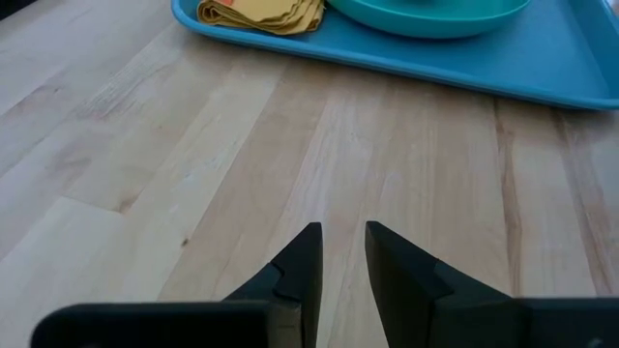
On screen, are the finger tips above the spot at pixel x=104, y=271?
Yes.
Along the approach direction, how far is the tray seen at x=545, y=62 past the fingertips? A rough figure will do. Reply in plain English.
Ignoring sideways offset, the tray seen at x=545, y=62 is ahead of the fingertips along the approach axis by 0.23 meters.
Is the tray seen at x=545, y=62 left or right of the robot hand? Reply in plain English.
To line up with the tray seen at x=545, y=62, the gripper must shift right.
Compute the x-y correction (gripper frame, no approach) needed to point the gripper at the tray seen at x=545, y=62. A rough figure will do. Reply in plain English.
Aligning the claw with the tray seen at x=545, y=62 in the end effector's frame takes 0.22 meters right and 0.06 meters up.
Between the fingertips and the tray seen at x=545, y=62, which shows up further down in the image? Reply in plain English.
The fingertips are further down in the image.
